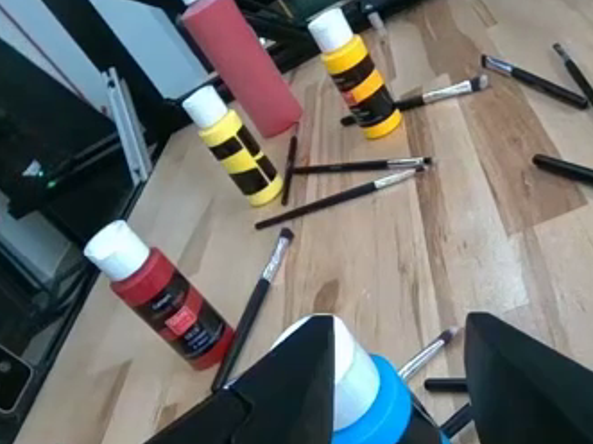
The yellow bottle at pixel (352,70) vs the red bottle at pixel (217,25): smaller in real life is the yellow bottle.
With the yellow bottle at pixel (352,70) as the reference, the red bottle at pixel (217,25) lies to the left in the picture.
